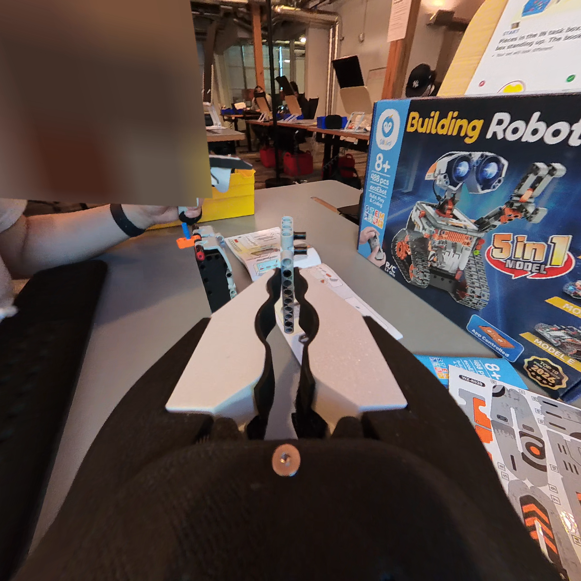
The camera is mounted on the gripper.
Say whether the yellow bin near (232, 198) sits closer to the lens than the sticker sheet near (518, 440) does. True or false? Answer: False.
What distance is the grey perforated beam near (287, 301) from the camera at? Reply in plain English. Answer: Depth: 155 millimetres.
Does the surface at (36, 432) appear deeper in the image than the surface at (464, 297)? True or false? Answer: False.
